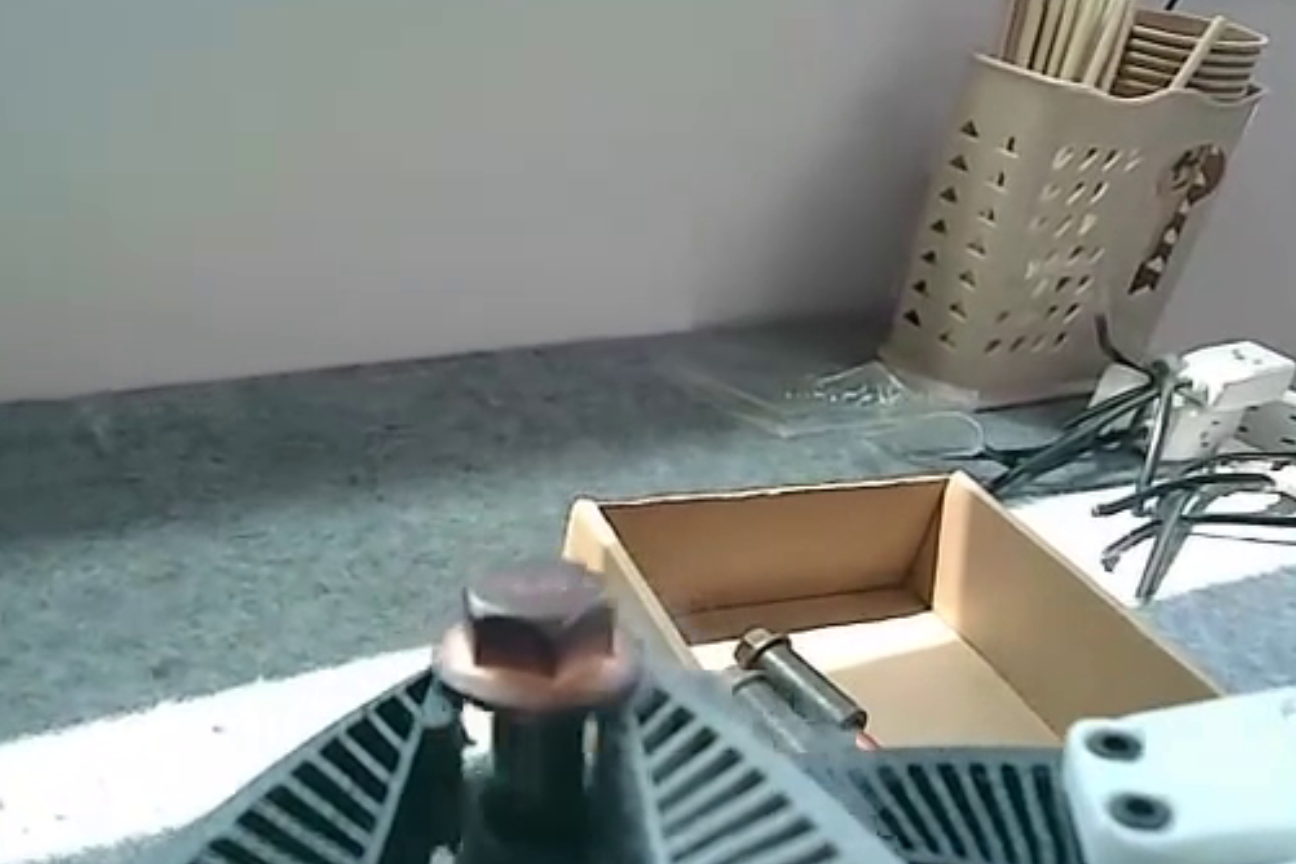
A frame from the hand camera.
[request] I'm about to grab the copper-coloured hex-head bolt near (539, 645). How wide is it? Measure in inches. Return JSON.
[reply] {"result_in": 0.7}
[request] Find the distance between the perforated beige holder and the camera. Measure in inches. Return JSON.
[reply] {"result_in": 21.5}
